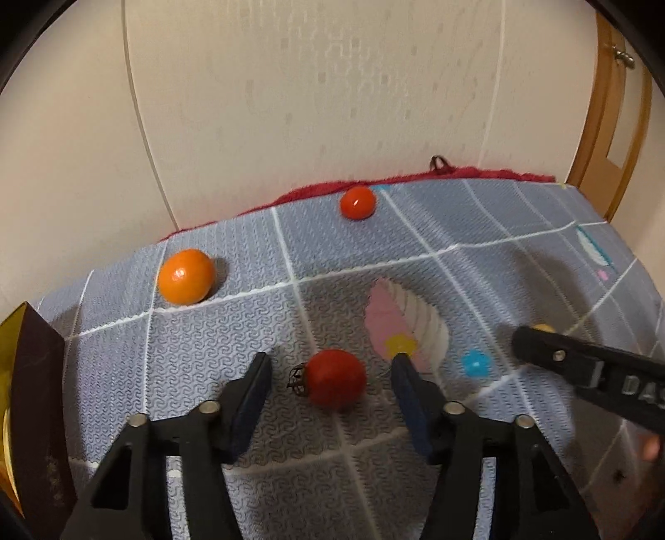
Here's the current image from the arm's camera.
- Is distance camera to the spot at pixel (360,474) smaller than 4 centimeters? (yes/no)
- No
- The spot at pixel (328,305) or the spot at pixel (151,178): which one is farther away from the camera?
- The spot at pixel (151,178)
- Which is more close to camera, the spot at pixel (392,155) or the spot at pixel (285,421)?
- The spot at pixel (285,421)
